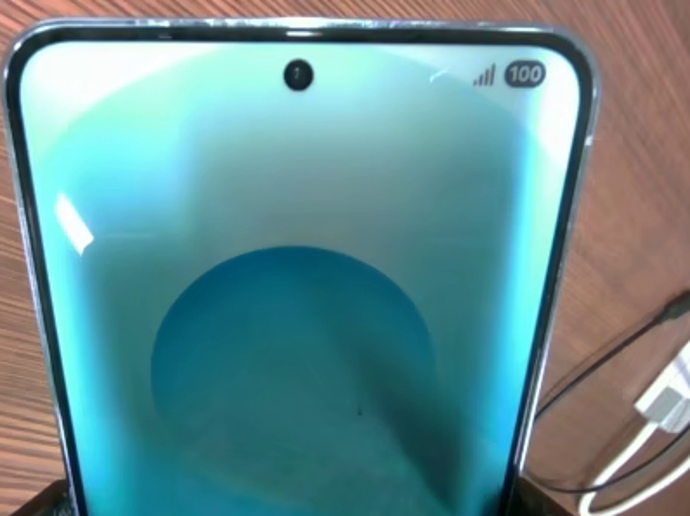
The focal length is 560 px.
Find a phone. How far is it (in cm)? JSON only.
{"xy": [299, 175], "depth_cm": 7.0}
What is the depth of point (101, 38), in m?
0.064
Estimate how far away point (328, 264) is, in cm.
7.4
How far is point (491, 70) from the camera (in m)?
0.065
